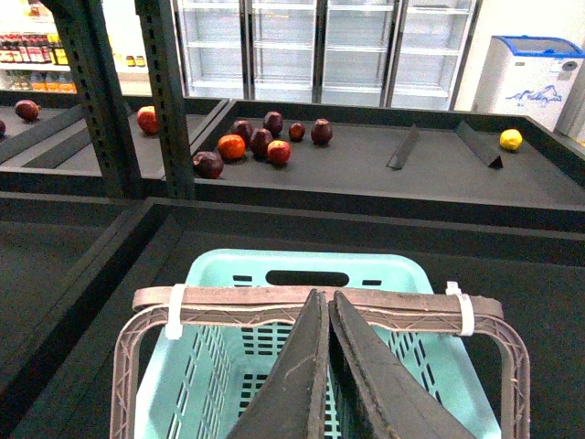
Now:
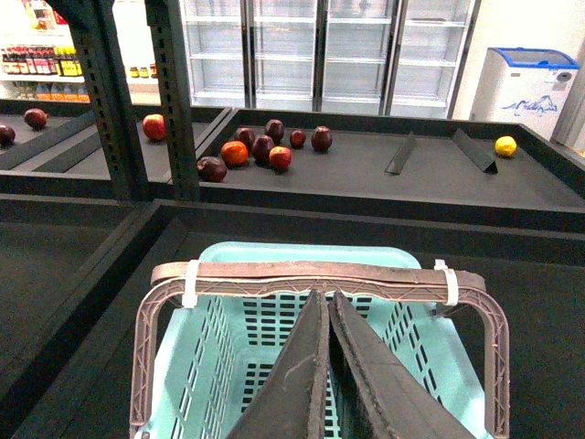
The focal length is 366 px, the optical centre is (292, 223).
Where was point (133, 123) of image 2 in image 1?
[125, 118]
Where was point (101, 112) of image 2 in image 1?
[90, 106]
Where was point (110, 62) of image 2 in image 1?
[98, 54]
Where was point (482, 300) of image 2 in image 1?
[500, 329]
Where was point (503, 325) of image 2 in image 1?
[523, 357]
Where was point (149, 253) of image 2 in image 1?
[142, 255]
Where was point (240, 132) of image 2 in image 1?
[238, 125]
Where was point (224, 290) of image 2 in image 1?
[212, 319]
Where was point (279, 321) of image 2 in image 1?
[276, 331]
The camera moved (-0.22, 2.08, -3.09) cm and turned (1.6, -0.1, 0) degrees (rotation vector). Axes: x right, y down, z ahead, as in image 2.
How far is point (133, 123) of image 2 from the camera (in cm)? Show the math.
Match in image 1: (125, 118)
Lens distortion: small
Without the rotation = (125, 118) rotated by (-1.6, 0.1, 0) degrees = (127, 129)
Shift in x = 127 - 133 = -6 px, too small to triangulate
Depth: about 83.2 cm
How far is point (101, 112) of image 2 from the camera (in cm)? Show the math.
Match in image 1: (90, 106)
Lens distortion: small
Without the rotation = (90, 106) rotated by (-1.6, 0.1, 0) degrees = (93, 117)
Shift in x = 93 - 101 = -8 px, too small to triangulate
Depth: about 75.8 cm
